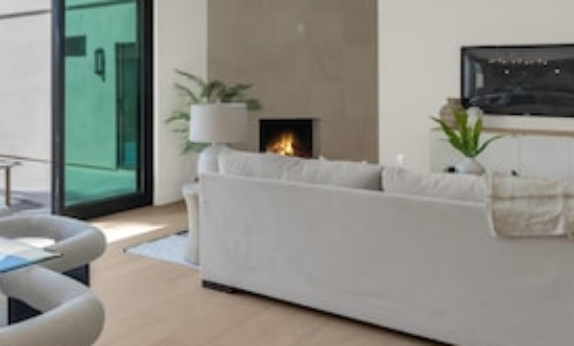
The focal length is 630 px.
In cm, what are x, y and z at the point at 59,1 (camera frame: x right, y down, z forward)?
(-198, -150, 518)

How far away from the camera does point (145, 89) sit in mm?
6112

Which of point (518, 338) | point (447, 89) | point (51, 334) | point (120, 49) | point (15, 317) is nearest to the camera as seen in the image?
point (51, 334)

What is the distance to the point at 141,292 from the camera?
146 inches

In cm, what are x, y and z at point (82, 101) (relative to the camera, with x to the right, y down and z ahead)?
(-188, -65, 556)

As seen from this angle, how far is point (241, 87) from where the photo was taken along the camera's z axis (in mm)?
6544

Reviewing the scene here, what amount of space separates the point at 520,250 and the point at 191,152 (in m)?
4.25

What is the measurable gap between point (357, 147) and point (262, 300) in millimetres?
3944

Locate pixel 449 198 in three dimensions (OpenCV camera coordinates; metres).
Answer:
(0.71, 0.10, 3.08)

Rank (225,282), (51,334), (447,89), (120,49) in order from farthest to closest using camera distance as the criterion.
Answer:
(447,89), (120,49), (225,282), (51,334)

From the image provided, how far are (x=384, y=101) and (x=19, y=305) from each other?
5.81 meters

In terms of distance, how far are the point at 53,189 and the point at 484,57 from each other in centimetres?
444

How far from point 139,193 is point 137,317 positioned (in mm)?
2991

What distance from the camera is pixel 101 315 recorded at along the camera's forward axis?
5.12ft

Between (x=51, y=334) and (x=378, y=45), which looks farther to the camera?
(x=378, y=45)

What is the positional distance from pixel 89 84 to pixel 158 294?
267 centimetres

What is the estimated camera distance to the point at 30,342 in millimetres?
1345

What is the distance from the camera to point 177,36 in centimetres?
628

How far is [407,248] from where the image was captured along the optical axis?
3141 mm

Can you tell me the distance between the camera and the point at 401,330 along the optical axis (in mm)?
3252

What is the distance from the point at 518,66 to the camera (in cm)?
661

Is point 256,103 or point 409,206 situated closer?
point 409,206

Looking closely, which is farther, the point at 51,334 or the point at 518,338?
the point at 518,338
